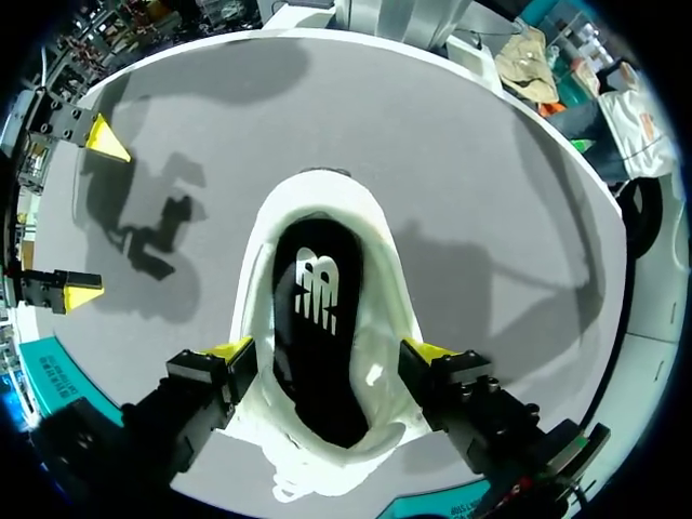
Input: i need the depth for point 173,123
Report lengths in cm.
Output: roughly 19.1 cm
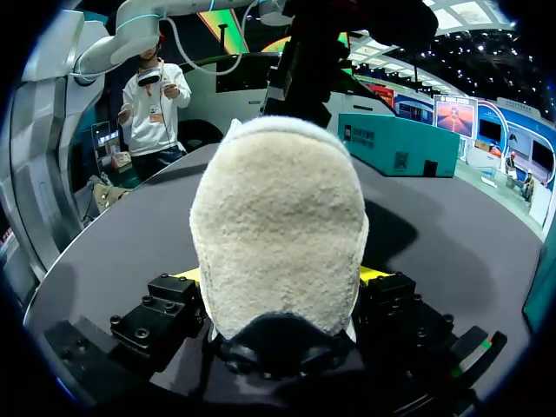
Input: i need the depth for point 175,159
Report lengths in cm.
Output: roughly 109.3 cm
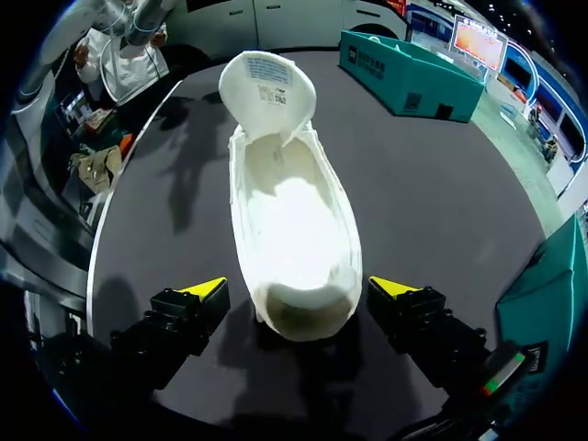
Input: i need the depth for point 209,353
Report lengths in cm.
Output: roughly 14.5 cm
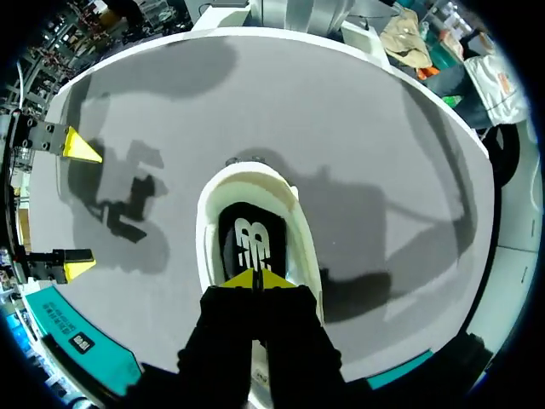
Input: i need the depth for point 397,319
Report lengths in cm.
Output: roughly 20.3 cm
